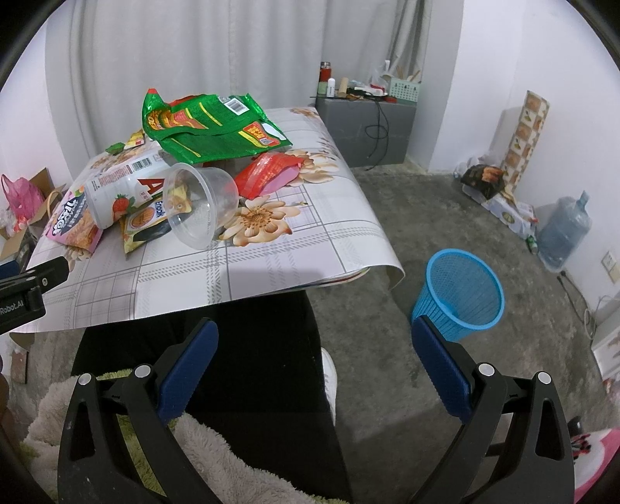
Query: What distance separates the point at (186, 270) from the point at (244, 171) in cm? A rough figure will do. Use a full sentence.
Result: The point at (186, 270) and the point at (244, 171) sit about 14 centimeters from each other.
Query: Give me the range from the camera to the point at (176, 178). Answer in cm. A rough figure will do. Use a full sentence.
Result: The picture puts the point at (176, 178) at a depth of 19 centimeters.
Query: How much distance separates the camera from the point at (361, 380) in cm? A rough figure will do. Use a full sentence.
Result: The point at (361, 380) lies at roughly 56 centimeters from the camera.
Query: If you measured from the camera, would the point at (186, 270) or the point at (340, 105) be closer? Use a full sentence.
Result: Out of the point at (186, 270) and the point at (340, 105), closest to the camera is the point at (186, 270).
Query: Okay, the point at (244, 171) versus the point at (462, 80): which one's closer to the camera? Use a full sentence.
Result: Of the point at (244, 171) and the point at (462, 80), the one in front from the camera's view is the point at (244, 171).
